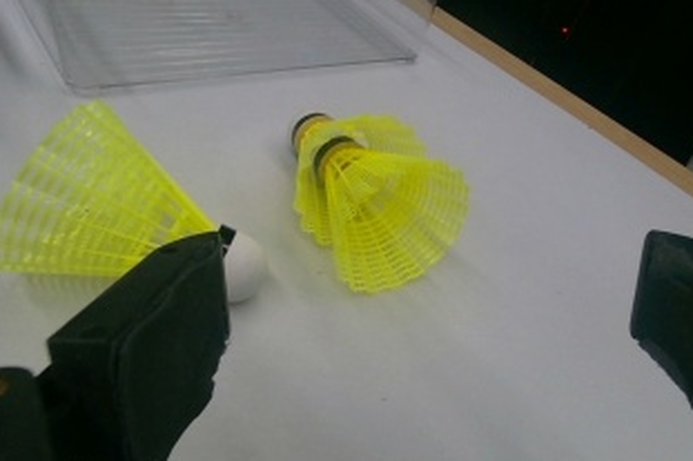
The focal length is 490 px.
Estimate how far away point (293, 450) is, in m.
0.156
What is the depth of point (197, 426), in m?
0.153
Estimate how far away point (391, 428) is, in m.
0.170
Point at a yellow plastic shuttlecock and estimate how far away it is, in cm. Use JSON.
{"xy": [382, 197], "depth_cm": 23.4}
